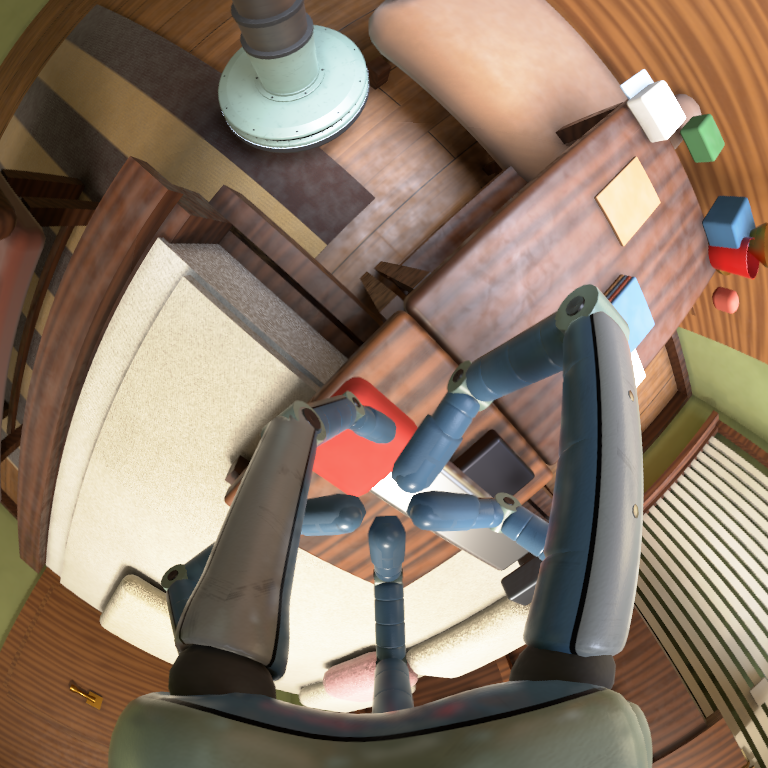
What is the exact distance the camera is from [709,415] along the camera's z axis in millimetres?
1285

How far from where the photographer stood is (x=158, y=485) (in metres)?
0.61

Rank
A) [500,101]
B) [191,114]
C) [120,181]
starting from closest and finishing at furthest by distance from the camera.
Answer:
[120,181] → [500,101] → [191,114]

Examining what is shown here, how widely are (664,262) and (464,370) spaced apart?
0.66 meters

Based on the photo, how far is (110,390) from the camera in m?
0.55

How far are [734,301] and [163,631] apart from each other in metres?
1.86

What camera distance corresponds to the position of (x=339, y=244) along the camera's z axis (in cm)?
107.2

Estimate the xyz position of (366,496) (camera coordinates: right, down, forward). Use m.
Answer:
(-0.029, 0.185, 0.526)

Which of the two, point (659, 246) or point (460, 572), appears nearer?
point (659, 246)

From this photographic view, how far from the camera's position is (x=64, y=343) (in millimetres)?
456

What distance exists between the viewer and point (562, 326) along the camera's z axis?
67 millimetres

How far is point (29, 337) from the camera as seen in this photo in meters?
0.86

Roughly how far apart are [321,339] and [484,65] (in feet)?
2.64

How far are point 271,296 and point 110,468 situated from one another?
581 mm

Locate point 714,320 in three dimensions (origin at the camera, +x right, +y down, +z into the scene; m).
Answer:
(1.353, -0.260, 0.868)

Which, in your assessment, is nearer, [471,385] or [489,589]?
[471,385]

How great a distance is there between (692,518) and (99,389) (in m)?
2.28

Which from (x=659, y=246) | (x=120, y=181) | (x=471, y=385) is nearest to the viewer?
(x=471, y=385)

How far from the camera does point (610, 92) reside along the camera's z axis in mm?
512

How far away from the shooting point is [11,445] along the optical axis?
0.95m

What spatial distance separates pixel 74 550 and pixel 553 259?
1.54m

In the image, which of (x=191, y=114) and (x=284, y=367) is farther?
(x=191, y=114)

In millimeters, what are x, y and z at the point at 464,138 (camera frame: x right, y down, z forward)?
(292, -890, 958)
